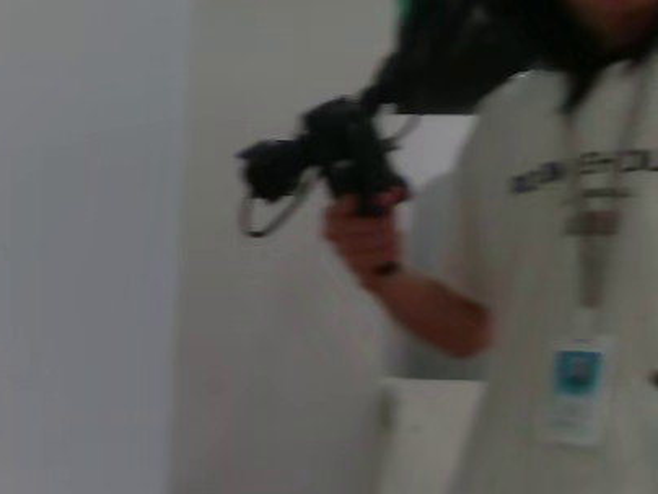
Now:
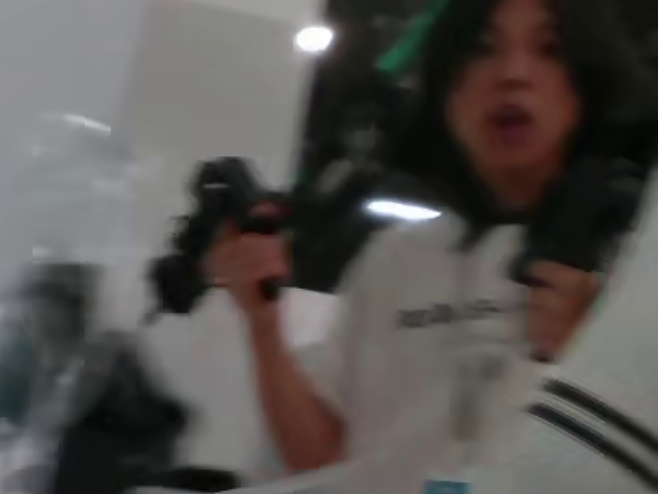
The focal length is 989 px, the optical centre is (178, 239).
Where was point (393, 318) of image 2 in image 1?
[504, 185]
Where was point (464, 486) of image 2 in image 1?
[597, 356]
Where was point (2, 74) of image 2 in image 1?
[55, 25]
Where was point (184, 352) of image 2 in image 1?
[295, 227]
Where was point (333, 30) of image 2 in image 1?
out of view
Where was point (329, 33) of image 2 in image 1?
out of view
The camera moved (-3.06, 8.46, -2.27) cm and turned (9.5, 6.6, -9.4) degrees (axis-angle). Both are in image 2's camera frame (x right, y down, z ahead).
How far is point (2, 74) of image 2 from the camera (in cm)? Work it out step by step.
In image 1: (55, 25)
Lens distortion: small
Corrected for the turn = (55, 25) rotated by (-9.5, -6.6, 9.4) degrees = (-35, 163)
Disparity in y = 163 − 74 = 89 px
Pixels from centre = 163 − 239 = -76 px
Depth = (focal length × move down − pixels from centre × move ahead) / disparity = (989 × 8.46 − (-76) × (-2.27)) / 89 = (8366.94 − 172.52) / 89 = 8194.42 / 89 = 92.1 cm
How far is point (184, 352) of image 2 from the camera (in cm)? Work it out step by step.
In image 1: (295, 227)
Lens distortion: small
Corrected for the turn = (295, 227) rotated by (-9.5, -6.6, 9.4) degrees = (168, 401)
Disparity in y = 401 − 352 = 49 px
Pixels from centre = 401 − 239 = 162 px
Depth = (focal length × move down − pixels from centre × move ahead) / disparity = (989 × 8.46 − 162 × (-2.27)) / 49 = (8366.94 − (-367.74)) / 49 = 8734.68 / 49 = 178.3 cm
